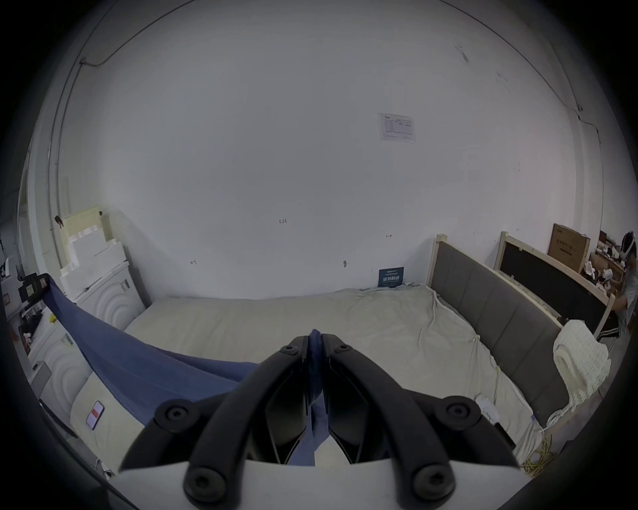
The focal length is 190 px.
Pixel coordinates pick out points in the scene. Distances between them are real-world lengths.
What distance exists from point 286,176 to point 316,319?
0.76 m

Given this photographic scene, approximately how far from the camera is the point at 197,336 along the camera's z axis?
0.78 m

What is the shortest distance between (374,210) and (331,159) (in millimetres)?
364

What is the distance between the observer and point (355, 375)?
0.07 meters

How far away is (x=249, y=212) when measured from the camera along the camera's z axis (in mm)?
981

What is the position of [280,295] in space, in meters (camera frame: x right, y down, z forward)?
(-0.245, 0.252, 1.176)

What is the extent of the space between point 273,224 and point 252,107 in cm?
67.5

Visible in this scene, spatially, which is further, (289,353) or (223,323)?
(223,323)

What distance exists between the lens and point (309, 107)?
2.588ft

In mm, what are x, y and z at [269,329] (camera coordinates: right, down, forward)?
(-245, 366, 870)

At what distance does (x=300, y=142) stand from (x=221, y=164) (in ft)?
1.47

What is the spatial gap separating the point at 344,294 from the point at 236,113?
121.4cm

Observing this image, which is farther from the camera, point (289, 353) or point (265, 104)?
point (265, 104)

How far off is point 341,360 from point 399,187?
1089 mm

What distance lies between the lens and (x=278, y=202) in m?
0.97

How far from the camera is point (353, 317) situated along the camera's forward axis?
90.7cm

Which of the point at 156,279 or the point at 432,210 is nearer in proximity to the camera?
the point at 432,210

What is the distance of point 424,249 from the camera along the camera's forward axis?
111.7 cm

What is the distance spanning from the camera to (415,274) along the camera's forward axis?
3.873 ft

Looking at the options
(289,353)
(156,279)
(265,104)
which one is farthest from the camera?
(156,279)

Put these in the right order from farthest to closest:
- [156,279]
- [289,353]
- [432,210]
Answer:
[156,279] → [432,210] → [289,353]

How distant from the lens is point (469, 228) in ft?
3.54

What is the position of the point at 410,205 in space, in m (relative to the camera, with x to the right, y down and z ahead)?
(0.540, -0.295, 1.011)
